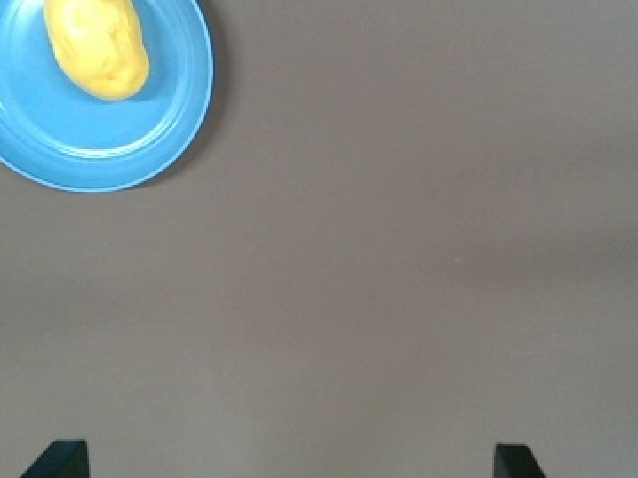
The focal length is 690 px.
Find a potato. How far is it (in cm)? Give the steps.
Position in the image: (87, 11)
Opposite edges: (54, 49), (139, 23)
Size in pixels = sqrt((139 - 54)^2 + (49 - 23)^2) = 89 px
Physical size ≈ 6.1 cm
Depth = focal length * physical size / size in pixels = 690 * 6.1 / 89 = 47.3 cm
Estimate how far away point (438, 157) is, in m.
0.55
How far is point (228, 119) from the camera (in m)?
0.54
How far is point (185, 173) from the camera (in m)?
0.55
